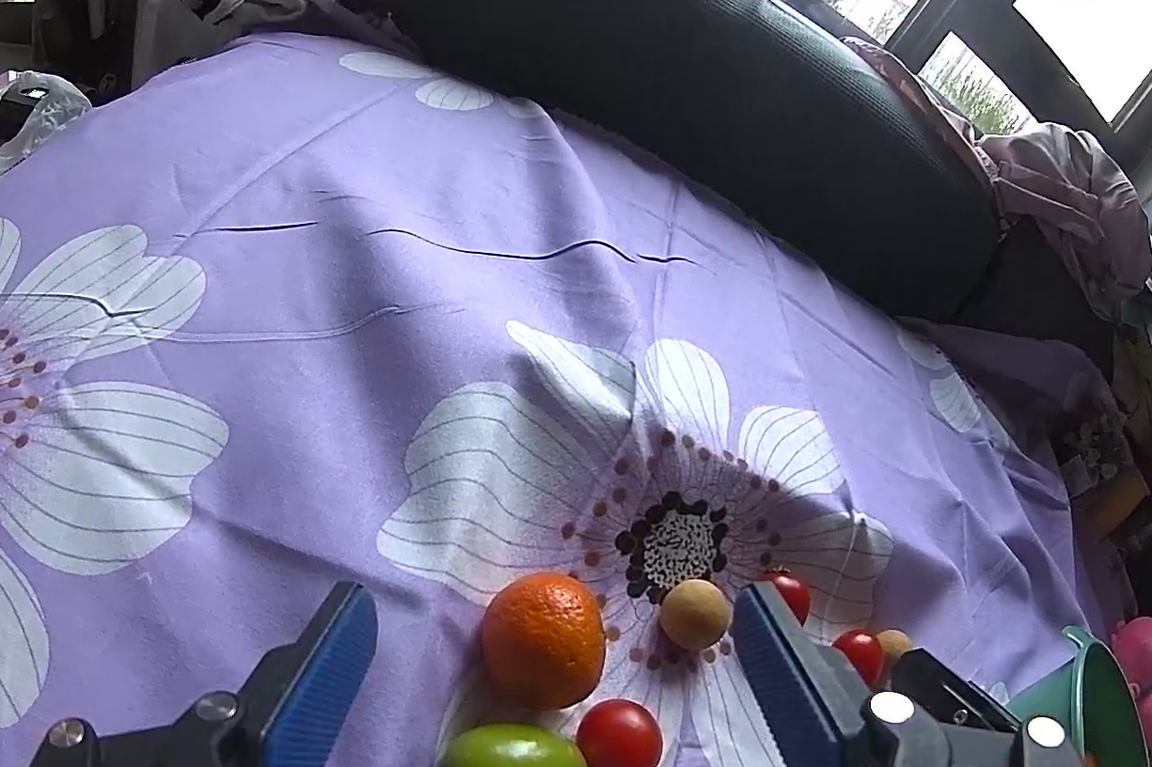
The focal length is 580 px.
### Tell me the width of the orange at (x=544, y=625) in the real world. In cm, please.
3.4 cm.

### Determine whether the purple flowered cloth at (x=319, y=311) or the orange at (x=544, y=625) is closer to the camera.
The orange.

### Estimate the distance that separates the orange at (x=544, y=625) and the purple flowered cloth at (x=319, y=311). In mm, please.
156 mm.

